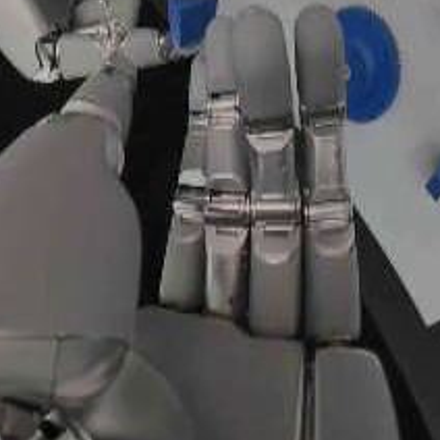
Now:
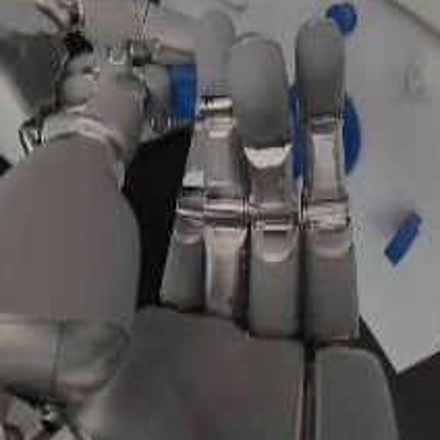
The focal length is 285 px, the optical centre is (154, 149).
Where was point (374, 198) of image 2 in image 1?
[414, 133]
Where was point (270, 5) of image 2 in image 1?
out of view
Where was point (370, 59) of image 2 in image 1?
out of view
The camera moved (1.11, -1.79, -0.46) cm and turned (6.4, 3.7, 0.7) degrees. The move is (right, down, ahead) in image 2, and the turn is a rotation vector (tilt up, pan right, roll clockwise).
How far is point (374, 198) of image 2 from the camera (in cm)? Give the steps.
In image 1: (414, 133)
Lens distortion: too large to triangulate
Depth by eye ≈ 13.9 cm
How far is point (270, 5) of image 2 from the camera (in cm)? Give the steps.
In image 1: out of view, so can't triangulate
Depth by eye ≈ 17.0 cm
